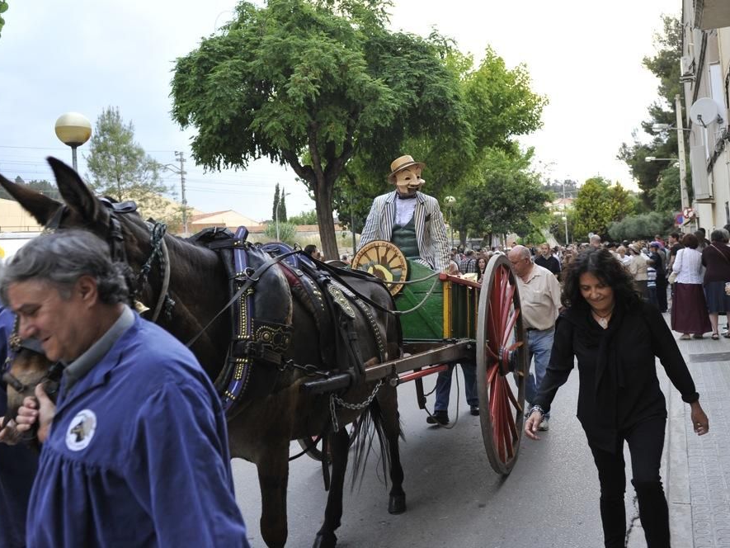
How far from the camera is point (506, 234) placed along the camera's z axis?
1815 inches

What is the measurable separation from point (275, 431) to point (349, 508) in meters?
1.89

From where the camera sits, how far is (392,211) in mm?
6258

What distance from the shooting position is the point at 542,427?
7.13m

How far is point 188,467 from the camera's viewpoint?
1547mm

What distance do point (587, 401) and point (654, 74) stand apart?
5565 centimetres

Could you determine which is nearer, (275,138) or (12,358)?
(12,358)

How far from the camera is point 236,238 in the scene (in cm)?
381

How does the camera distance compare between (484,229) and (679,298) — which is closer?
(679,298)

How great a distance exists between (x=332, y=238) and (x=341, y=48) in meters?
5.76

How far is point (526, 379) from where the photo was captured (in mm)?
7022

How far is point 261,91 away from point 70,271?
66.8 ft

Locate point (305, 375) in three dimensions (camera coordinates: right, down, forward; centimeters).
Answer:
(-30, 52, 384)

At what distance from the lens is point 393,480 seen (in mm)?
5188

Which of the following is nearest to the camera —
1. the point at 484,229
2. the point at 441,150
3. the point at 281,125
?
the point at 281,125

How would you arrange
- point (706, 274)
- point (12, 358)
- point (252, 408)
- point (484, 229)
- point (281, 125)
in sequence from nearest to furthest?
point (12, 358), point (252, 408), point (706, 274), point (281, 125), point (484, 229)

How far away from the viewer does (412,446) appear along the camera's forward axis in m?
6.74

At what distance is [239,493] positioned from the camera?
556 cm

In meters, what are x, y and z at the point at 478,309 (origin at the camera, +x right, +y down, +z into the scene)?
(0.81, 0.26, 5.33)

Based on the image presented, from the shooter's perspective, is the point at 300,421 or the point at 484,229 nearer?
the point at 300,421

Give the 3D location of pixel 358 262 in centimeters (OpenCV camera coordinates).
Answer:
(-5, -9, 598)

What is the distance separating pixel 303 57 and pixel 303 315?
17040 mm

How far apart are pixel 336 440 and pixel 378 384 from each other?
1.44ft
